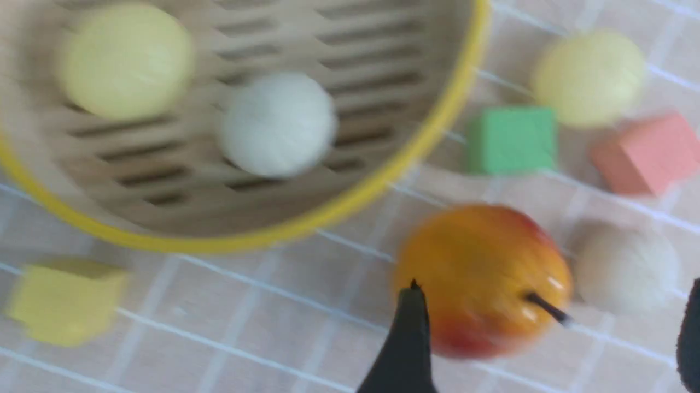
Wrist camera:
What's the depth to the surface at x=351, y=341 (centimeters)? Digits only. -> 27.3
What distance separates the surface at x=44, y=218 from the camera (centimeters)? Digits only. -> 26.7
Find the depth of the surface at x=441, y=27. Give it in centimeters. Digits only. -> 24.7
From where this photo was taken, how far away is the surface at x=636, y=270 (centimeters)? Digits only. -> 24.5
